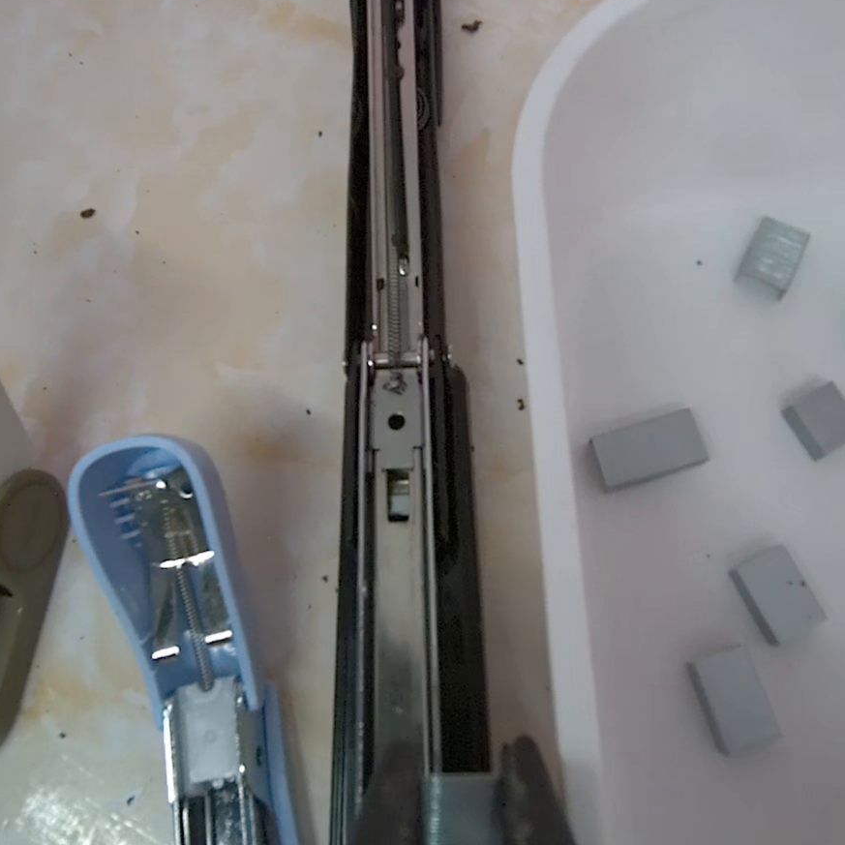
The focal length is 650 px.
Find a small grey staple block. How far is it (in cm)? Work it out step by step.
Position in the image: (657, 445)
Endpoints: (597, 465), (699, 433)
Apparent size = √((699 - 597)² + (465 - 433)²) = 107 px
Physical size ≈ 2.6 cm
Distance = focal length · physical size / apparent size = 650 · 2.6 / 107 = 15.8 cm
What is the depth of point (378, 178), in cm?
16.6
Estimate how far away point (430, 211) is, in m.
0.161
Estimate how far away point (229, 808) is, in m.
0.136
